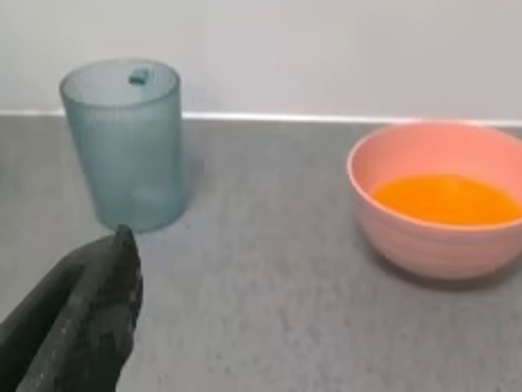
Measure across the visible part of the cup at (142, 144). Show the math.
True span ~ 7.3 cm
Opposite edges: (78, 150), (182, 141)
Span in the image = sqrt((182 - 78)**2 + (150 - 141)**2) = 104 px
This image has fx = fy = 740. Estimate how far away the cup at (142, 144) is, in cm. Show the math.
Depth = focal length * true span / span in the image = 740 * 7.3 / 104 = 51.9 cm
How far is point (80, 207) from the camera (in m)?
0.60
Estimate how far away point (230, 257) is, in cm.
55.1
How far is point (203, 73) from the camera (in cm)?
69.6
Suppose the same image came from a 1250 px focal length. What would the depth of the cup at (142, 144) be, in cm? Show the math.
Depth = focal length * true span / span in the image = 1250 * 7.3 / 104 = 87.7 cm
